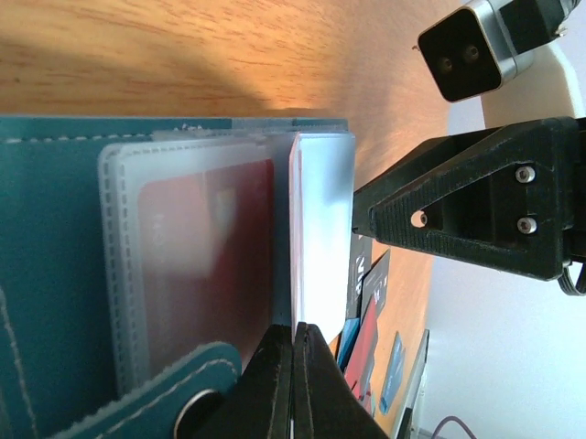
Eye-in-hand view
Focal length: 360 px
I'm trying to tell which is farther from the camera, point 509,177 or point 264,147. Of point 509,177 and point 264,147, the one sitting further away is point 509,177.
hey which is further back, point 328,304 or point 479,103 Of point 328,304 and point 479,103, the one sitting further away is point 479,103.
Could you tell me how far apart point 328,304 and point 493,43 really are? In the real scene, point 328,304 and point 493,43 are separated by 0.139 metres, point to point.
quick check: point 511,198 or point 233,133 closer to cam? Of point 511,198 and point 233,133, the shallower in depth is point 233,133.
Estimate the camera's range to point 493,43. Relative to the camera, point 493,43 sits at a depth of 0.160 metres.
